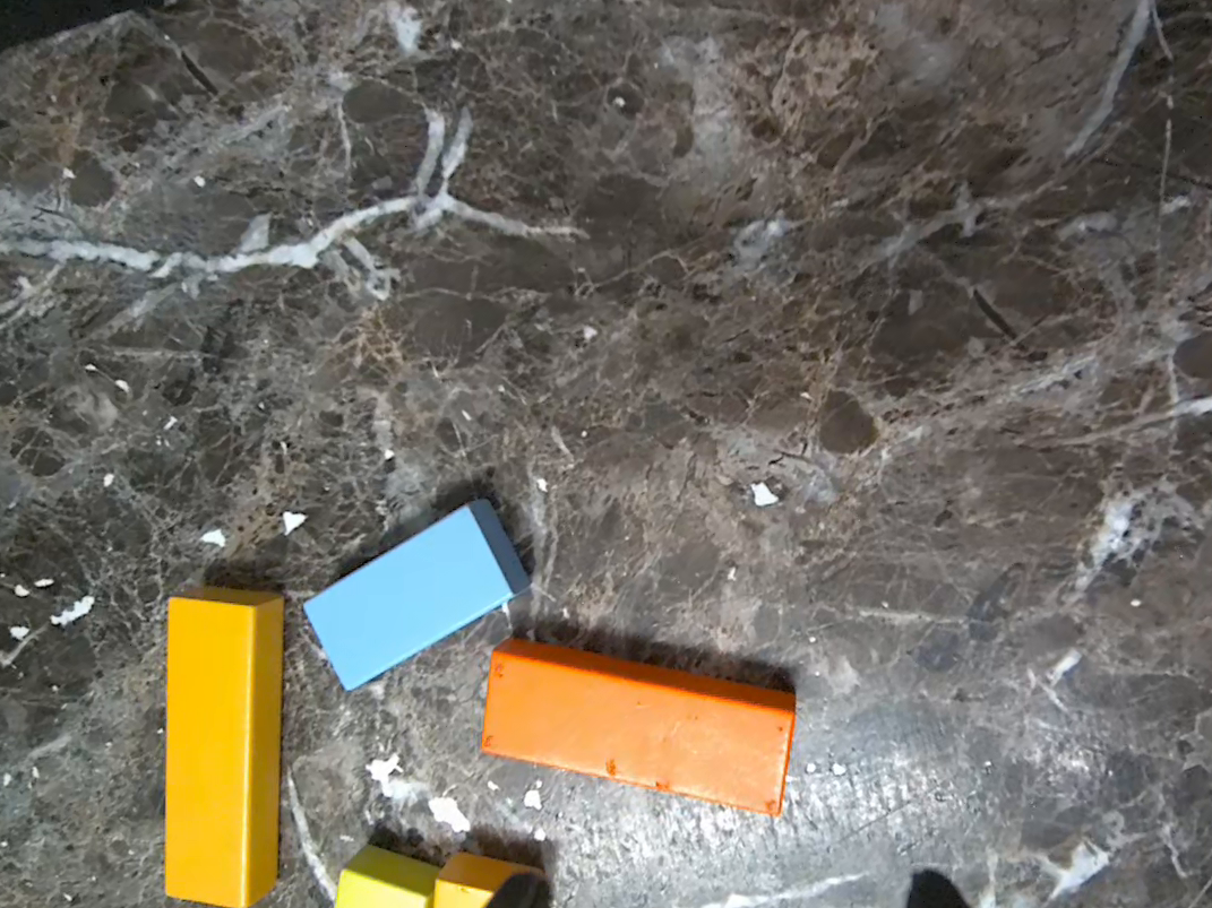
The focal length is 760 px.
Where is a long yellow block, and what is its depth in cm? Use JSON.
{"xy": [226, 627], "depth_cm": 23.2}
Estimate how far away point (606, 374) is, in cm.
22.5
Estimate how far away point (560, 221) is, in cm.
22.3
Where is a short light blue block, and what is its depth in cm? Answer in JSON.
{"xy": [453, 570], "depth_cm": 22.1}
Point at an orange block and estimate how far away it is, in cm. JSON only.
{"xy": [687, 735], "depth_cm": 21.5}
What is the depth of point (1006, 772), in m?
0.217
